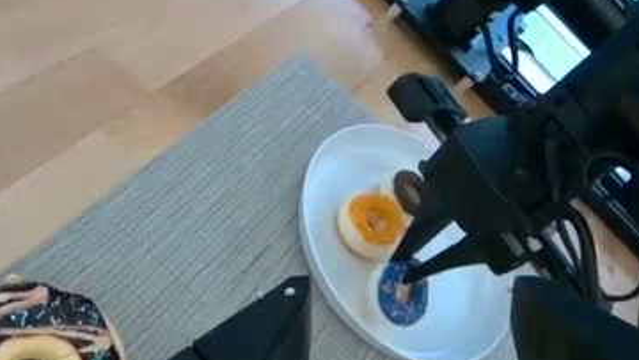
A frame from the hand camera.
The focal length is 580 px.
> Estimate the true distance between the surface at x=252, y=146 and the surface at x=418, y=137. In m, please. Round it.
0.18
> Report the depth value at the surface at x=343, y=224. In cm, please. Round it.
40
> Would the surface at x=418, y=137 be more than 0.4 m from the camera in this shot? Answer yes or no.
Yes
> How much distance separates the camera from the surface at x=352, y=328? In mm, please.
383
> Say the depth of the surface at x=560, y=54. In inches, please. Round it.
31
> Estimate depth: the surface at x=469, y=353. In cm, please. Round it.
40
